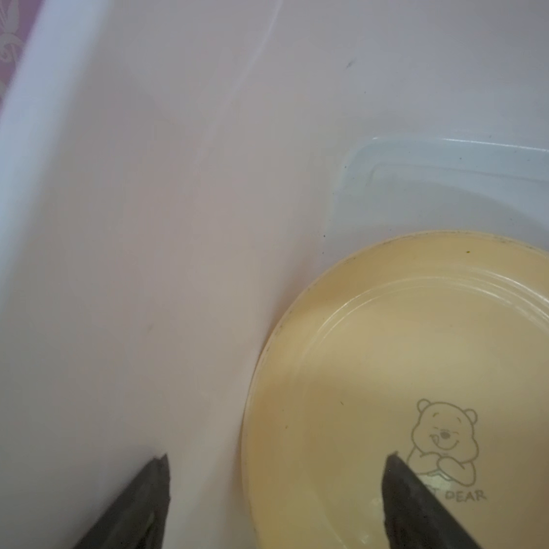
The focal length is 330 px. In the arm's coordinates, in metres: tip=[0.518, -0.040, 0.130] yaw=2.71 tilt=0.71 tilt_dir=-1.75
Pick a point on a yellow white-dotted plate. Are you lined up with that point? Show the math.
Yellow white-dotted plate: at (452, 352)
Going straight down, the gripper lands at: (312, 419)
Offset right in the picture ≈ 0.079 m
Offset up in the picture ≈ 0.034 m
Picture right, in the arm's axes = (cos(yaw), sin(yaw)) = (cos(2.71), sin(2.71)) = (-0.908, 0.418)
Picture up, in the arm's axes = (-sin(yaw), cos(yaw)) = (-0.418, -0.908)
Move = offset right * picture right + offset up * picture up = 0.079 * (-0.908, 0.418) + 0.034 * (-0.418, -0.908) = (-0.086, 0.002) m
Target = tip + move = (0.518, -0.040) + (-0.086, 0.002) = (0.432, -0.038) m
Length of the move = sqrt((-0.086)^2 + 0.002^2) = 0.086 m
Lined up (within 0.02 m)? 0.086 >= 0.02, so no
